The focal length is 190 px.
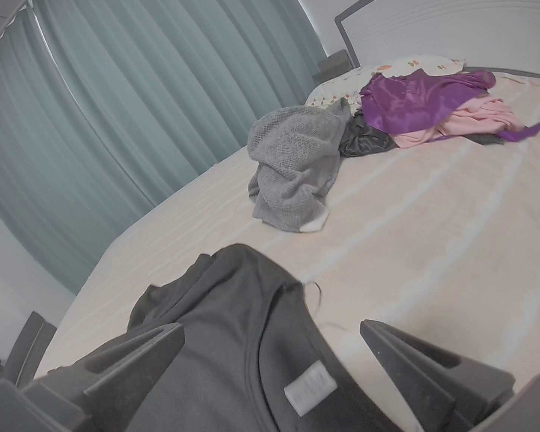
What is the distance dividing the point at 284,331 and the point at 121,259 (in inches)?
29.67

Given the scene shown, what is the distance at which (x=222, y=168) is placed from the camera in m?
0.85

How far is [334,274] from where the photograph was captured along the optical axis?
0.543 feet

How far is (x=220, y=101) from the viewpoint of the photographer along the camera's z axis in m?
1.20

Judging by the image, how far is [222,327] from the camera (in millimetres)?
165

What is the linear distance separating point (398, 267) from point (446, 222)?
0.07m

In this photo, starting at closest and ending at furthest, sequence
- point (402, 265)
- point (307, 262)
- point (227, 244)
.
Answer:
point (402, 265)
point (307, 262)
point (227, 244)

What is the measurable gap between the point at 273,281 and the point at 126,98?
1.55 meters

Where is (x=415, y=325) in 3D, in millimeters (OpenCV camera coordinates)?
(98, 71, 99)

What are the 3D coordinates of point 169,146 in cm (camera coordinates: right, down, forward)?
(-69.9, -49.5, 122.7)

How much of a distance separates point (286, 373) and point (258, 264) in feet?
0.37

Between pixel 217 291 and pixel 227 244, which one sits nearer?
pixel 217 291

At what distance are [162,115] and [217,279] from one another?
4.478 ft

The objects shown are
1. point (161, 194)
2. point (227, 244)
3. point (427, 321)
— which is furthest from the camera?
point (161, 194)

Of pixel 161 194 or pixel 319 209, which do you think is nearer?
pixel 319 209

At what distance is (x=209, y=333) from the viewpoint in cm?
16.6

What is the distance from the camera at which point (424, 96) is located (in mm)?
218

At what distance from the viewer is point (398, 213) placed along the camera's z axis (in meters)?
0.18

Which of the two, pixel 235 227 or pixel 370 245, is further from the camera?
pixel 235 227

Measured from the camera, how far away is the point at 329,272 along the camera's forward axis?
6.65 inches

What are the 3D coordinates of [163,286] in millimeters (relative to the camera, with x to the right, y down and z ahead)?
(-171, 110, 272)

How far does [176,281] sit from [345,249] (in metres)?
0.25

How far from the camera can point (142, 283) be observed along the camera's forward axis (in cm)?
34.5
